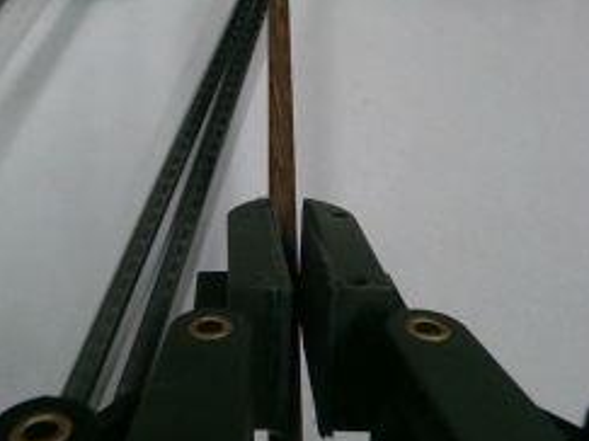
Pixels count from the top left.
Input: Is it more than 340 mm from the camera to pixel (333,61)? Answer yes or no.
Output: no
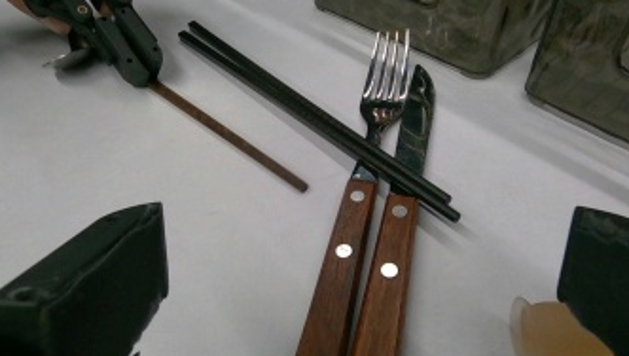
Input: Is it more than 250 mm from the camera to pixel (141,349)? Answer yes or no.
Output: no
